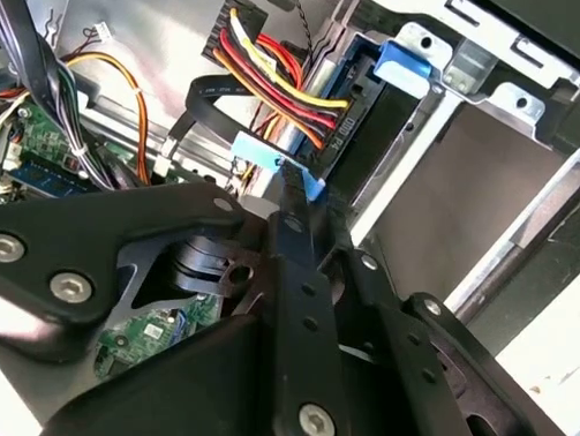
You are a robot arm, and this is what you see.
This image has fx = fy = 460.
As far as I can tell, the surface at column 385, row 158 is 159 millimetres from the camera.
Relative to the camera, the surface at column 61, row 204 sits at a depth of 86 millimetres.
From the viewpoint of this photo, the surface at column 495, row 75 is 145 millimetres away.
The image puts the surface at column 16, row 256 at a depth of 71 millimetres.
The surface at column 162, row 414 appears at a camera distance of 61 millimetres.
